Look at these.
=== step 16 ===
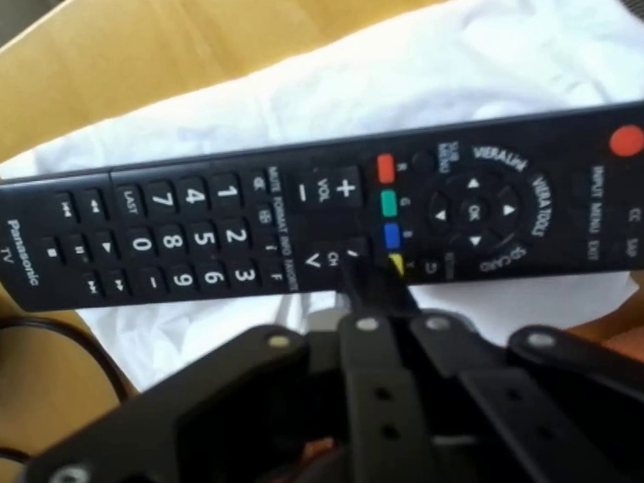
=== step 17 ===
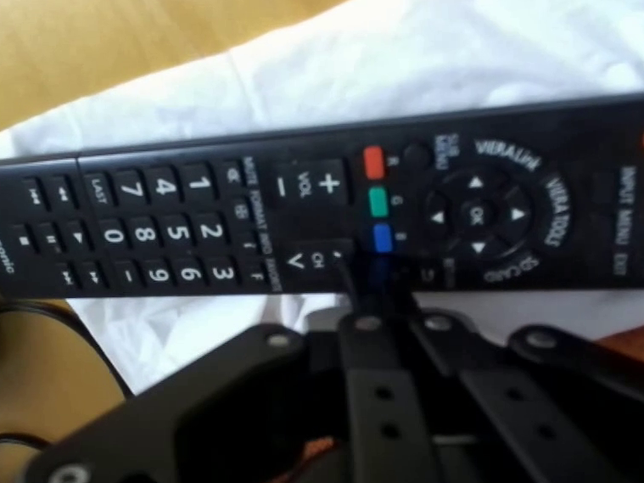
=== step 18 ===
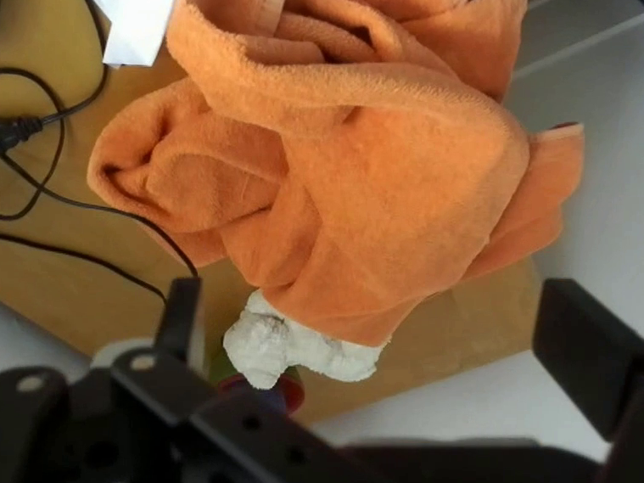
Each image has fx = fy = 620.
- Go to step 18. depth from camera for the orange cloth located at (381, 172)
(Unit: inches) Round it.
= 17
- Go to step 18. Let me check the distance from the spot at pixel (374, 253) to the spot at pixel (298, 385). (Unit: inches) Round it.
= 16
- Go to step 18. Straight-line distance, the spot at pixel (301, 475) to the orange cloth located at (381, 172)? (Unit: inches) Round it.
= 14
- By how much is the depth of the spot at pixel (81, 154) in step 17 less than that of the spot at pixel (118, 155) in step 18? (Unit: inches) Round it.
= 10
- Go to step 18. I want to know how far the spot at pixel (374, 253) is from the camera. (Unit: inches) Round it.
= 18
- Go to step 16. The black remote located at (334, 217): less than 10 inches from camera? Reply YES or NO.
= YES
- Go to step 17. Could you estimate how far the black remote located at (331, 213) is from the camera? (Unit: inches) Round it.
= 7
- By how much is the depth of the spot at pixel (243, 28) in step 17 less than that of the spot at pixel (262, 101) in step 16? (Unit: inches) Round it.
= 1
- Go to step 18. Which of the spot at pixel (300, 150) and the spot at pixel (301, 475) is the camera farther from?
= spot at pixel (300, 150)
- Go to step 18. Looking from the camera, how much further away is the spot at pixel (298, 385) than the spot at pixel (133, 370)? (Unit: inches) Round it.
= 28
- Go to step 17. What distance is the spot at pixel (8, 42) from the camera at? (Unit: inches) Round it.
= 7
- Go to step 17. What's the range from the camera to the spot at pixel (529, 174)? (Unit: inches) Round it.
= 6
